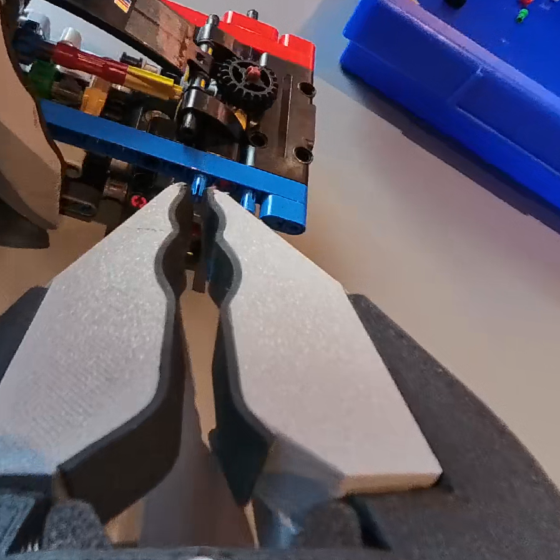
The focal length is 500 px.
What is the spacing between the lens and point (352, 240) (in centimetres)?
22.9

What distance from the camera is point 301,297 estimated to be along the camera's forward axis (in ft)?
0.319

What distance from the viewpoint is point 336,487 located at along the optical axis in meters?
0.067

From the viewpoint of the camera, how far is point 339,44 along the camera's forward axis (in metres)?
0.290

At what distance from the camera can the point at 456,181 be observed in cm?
27.9

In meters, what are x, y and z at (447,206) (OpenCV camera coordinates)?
(0.080, -0.039, 0.267)

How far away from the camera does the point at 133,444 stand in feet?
0.222

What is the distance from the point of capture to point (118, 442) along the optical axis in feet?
0.220

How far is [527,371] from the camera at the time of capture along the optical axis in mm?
241
